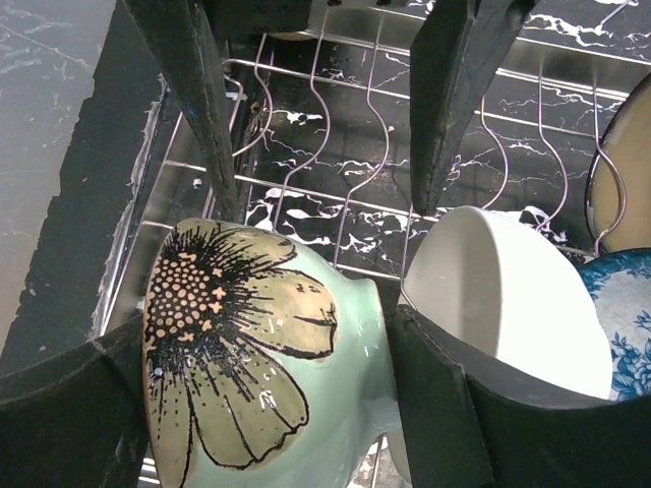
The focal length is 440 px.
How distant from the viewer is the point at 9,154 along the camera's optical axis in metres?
0.302

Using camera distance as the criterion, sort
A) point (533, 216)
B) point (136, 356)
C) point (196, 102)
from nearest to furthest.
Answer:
point (136, 356), point (196, 102), point (533, 216)

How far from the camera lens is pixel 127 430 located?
0.287 ft

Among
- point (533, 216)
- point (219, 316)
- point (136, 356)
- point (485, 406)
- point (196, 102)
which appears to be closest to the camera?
point (485, 406)

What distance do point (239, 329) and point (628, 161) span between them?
28.2 centimetres

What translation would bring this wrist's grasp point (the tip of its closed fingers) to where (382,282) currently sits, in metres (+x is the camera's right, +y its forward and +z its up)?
(0.052, 0.148, -0.006)

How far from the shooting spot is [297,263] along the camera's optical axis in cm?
13.1

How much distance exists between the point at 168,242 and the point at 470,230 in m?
0.119

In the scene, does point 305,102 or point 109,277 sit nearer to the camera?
point 109,277

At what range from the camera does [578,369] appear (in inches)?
5.87

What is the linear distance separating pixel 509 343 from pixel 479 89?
8.2cm

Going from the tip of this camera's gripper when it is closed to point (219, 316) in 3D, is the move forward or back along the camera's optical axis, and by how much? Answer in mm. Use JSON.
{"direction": "back", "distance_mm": 32}

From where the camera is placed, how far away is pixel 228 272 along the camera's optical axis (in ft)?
0.408

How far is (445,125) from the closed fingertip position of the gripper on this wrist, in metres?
0.080

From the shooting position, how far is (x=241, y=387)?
0.111 metres

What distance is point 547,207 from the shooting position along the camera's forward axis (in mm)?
326

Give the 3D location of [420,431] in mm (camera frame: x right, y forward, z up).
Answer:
(20, 95, -40)

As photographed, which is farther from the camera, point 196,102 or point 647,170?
point 647,170

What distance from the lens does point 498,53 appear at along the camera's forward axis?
137 mm

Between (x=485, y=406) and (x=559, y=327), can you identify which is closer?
(x=485, y=406)

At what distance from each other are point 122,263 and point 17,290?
67 millimetres

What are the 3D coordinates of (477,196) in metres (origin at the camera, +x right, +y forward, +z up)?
(0.110, 0.324, 0.034)

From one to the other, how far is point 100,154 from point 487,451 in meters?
0.320

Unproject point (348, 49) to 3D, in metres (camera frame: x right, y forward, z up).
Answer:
(0.018, 0.357, 0.157)

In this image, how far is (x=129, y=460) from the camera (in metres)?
0.088

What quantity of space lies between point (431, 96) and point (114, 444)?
140 mm

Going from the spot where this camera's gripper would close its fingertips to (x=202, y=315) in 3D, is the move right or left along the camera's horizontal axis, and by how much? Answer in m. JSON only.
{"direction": "left", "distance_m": 0.019}
